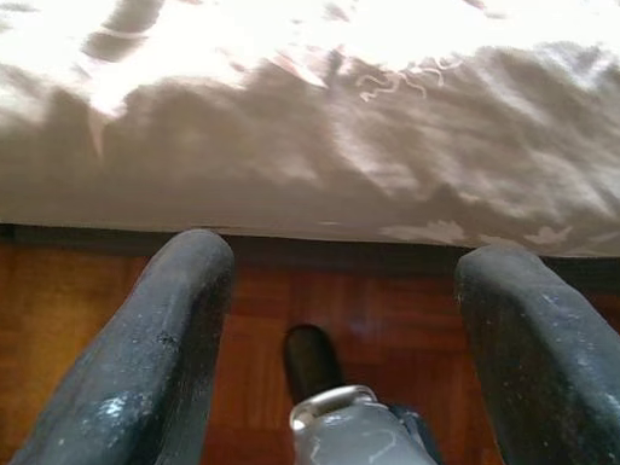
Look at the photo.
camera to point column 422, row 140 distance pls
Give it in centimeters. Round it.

24 centimeters

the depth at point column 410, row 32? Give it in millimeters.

225 millimeters

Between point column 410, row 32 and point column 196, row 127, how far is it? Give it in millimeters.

111 millimeters

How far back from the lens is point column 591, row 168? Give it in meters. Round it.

0.25 meters

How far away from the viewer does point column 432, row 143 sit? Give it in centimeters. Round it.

24 centimeters

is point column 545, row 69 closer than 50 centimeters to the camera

yes

